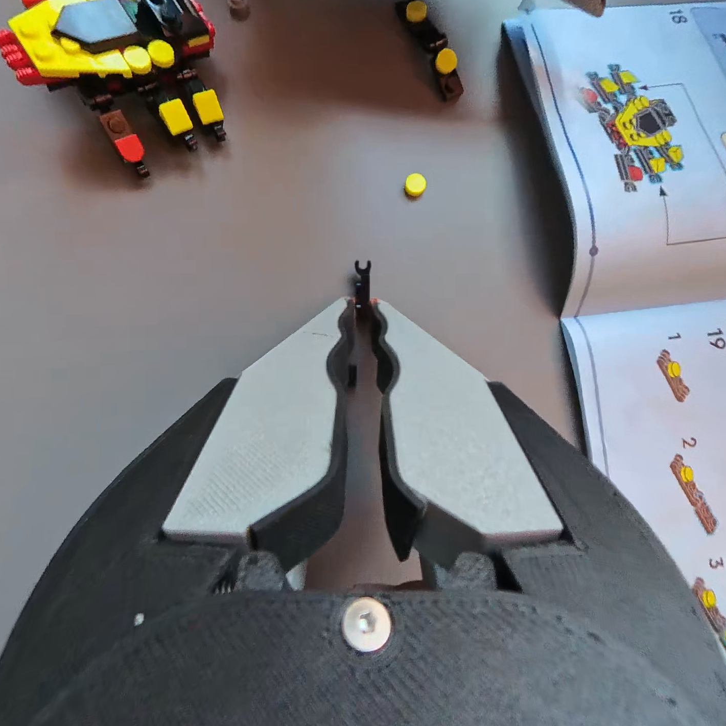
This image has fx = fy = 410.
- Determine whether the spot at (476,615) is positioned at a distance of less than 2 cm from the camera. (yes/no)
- no
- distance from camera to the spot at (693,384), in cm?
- 15.4 cm
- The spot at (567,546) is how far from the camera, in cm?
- 6.4 cm
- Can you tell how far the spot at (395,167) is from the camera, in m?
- 0.158 m
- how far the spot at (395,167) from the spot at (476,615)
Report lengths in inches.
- 6.0 in
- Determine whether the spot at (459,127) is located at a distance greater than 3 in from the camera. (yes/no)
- yes
